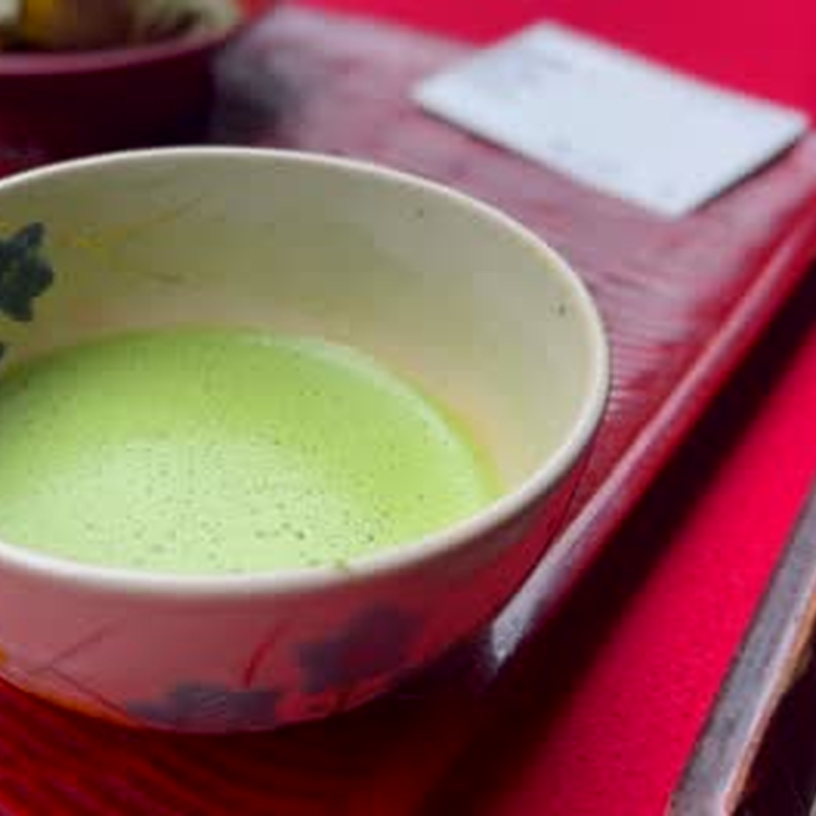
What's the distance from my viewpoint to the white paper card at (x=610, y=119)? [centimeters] 47 cm.
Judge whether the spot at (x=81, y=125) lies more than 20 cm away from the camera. Yes.
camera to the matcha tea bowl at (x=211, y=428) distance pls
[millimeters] 326 mm.
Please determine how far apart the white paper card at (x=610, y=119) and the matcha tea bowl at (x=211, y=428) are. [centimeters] 18 cm.
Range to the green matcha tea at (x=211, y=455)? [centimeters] 32 cm.
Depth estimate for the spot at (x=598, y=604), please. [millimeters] 328 mm.
